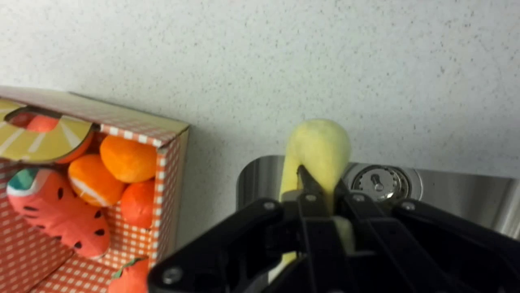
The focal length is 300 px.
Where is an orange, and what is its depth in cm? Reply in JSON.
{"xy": [96, 185], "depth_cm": 28.4}
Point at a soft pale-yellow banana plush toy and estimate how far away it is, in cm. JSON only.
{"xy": [318, 145], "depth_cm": 16.5}
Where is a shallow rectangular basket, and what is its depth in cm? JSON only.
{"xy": [42, 267], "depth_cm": 35.0}
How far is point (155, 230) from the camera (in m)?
0.233
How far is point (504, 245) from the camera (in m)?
0.096
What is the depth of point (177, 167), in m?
0.264
